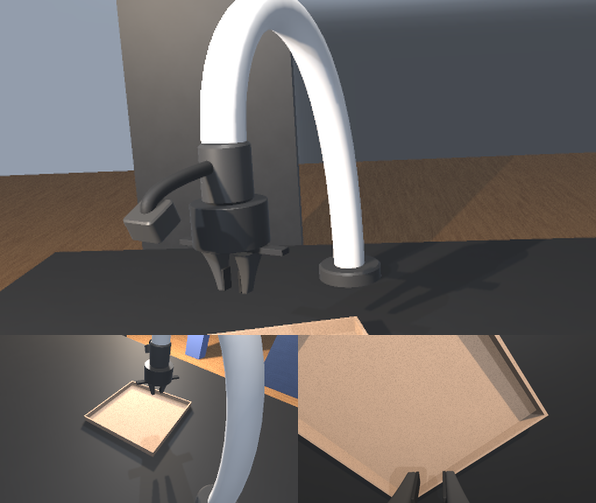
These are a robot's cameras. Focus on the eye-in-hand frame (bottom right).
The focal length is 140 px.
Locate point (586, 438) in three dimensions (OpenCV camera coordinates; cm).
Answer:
(20.7, 2.9, 21.8)

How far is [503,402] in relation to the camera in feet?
0.62

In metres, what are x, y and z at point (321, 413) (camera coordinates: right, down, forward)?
(-0.172, -0.007, 0.190)

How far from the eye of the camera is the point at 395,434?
20.5 centimetres

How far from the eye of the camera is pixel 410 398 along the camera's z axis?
184 mm

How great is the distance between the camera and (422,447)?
0.709ft

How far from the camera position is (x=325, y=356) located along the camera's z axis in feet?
0.53

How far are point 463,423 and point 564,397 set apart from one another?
0.14 metres

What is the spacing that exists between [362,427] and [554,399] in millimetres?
264

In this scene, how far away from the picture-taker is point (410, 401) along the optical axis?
0.19 meters

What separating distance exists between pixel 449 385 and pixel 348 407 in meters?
0.14

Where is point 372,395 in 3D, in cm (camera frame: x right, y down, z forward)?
(-9.7, -3.0, 18.1)

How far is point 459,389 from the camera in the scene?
18.0 centimetres

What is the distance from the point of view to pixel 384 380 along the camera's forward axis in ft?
0.57

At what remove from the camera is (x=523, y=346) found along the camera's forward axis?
165mm
